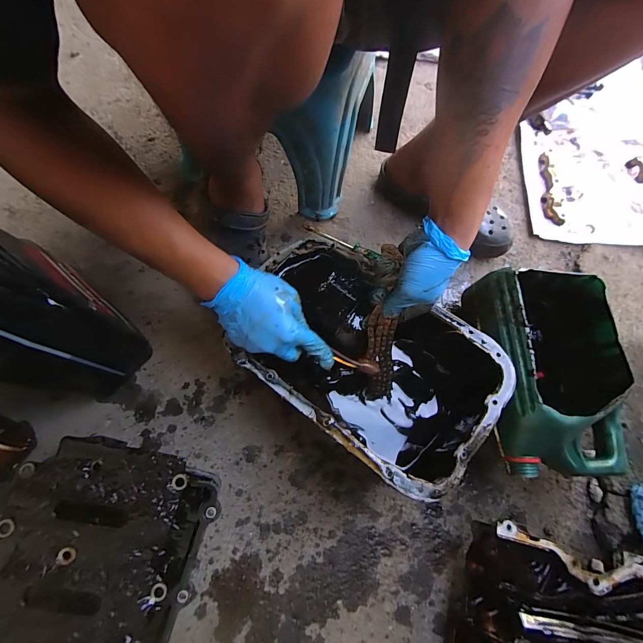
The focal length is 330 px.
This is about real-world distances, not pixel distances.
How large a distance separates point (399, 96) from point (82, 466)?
56.3 cm

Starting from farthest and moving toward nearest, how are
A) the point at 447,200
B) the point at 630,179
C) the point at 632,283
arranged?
the point at 630,179, the point at 632,283, the point at 447,200

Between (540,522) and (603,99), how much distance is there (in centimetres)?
89.8

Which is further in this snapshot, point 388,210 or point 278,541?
point 388,210

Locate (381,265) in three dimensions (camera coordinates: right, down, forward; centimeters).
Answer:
(7.2, -6.8, 40.0)

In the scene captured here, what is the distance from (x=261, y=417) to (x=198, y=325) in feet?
0.556

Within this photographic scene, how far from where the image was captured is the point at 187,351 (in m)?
0.492

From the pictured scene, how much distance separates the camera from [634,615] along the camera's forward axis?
1.238 feet

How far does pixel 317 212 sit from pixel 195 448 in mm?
414

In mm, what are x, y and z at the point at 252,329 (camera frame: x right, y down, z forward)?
(-74, 8, 353)

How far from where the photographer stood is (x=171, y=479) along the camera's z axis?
35.5 cm

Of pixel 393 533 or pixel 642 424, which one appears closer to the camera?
pixel 393 533

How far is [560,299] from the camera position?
550 mm

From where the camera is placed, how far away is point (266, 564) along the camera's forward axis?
0.424m

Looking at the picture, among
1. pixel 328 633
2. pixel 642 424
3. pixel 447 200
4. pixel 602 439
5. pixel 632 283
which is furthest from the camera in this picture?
pixel 632 283

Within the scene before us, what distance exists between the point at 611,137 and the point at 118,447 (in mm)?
1061

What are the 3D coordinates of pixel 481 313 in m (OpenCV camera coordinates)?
(0.232, -0.012, 0.480)

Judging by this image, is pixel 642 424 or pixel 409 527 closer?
pixel 409 527

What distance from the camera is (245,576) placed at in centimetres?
41.8

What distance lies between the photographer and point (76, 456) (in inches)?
13.97

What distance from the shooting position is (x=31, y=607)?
0.313 metres

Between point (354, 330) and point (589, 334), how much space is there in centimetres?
36.7

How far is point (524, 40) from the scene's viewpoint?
0.833 ft
